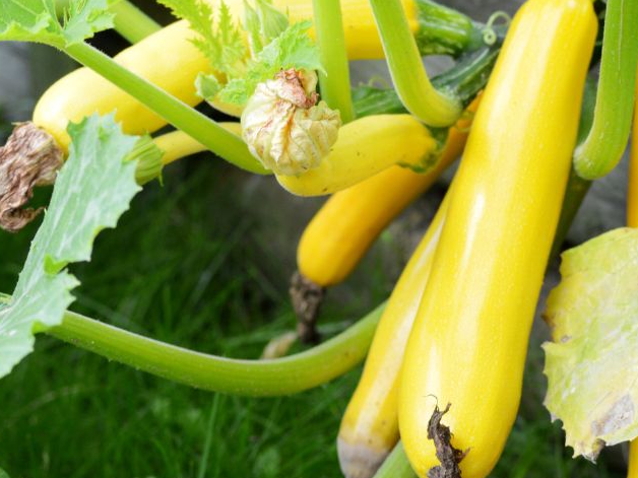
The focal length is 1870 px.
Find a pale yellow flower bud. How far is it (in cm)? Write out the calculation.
Position in the image: (290, 124)
Opposite edges: (281, 70), (296, 174)
Apparent size = sqrt((296 - 281)^2 + (174 - 70)^2) = 105 px
True size: about 3.6 cm
Distance from the camera = focal length * true size / apparent size = 1870 * 3.6 / 105 = 64.1 cm
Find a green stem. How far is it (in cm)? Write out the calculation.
Position in the image: (218, 366)
Opposite edges: (48, 332), (360, 361)
Apparent size = sqrt((360 - 48)^2 + (361 - 332)^2) = 313 px
True size: about 12.1 cm
Distance from the camera = focal length * true size / apparent size = 1870 * 12.1 / 313 = 72.3 cm
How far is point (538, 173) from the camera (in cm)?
73.2
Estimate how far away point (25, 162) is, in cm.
71.0
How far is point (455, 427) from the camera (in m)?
0.696
